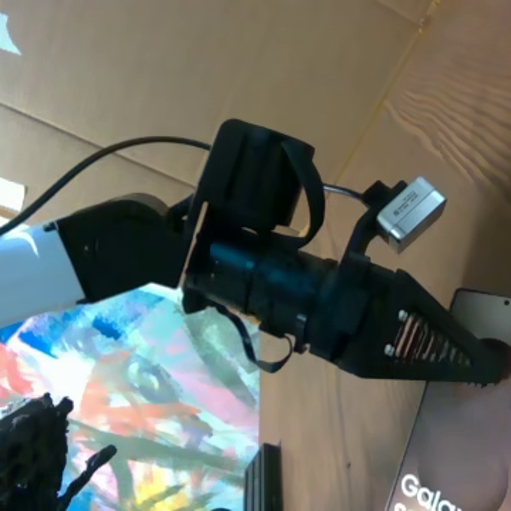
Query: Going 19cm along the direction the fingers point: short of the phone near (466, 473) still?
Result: No
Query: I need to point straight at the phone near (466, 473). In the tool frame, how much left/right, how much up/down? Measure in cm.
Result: The gripper should go 10.8cm to the right and 15.2cm down.
